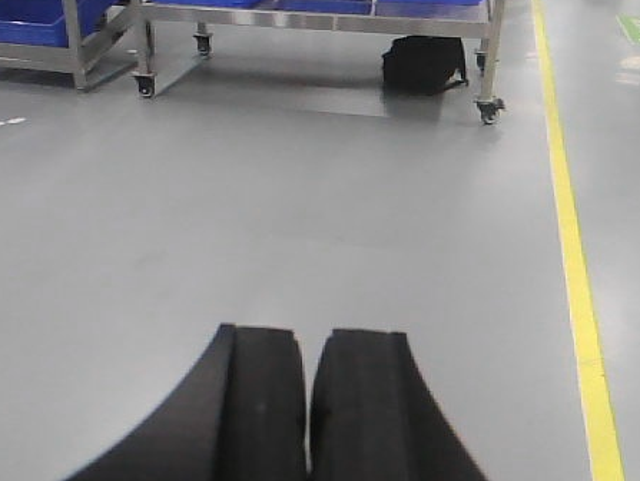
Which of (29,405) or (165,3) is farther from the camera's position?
(165,3)

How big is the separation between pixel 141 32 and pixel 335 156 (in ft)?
3.316

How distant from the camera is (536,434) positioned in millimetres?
1354

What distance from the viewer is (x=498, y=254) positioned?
1893 millimetres

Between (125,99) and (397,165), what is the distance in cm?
120.5

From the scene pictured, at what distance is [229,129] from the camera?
2.583 m

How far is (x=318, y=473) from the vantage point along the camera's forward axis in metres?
0.087

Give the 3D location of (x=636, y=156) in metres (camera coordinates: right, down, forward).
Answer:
(1.082, -0.289, 2.491)

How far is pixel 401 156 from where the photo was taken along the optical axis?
240.8cm

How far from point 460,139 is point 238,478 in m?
2.550

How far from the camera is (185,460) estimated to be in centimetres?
8.3

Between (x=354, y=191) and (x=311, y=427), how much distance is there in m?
2.093

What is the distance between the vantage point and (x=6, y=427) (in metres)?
1.304

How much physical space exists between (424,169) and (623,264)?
687 millimetres

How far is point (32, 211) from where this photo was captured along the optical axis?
2.024 meters

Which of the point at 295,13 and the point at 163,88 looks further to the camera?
the point at 163,88

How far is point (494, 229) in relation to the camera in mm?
2008

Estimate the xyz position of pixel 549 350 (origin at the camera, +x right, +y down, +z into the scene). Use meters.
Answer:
(0.493, 0.236, 1.568)

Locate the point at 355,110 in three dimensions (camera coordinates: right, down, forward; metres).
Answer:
(0.140, -0.508, 2.773)

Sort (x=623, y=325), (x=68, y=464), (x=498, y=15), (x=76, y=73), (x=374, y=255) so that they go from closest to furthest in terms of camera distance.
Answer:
(x=68, y=464), (x=623, y=325), (x=374, y=255), (x=498, y=15), (x=76, y=73)

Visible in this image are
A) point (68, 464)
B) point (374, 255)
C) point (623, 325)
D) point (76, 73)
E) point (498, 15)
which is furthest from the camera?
point (76, 73)

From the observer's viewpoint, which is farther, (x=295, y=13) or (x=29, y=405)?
(x=295, y=13)

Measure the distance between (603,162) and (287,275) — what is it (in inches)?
50.38
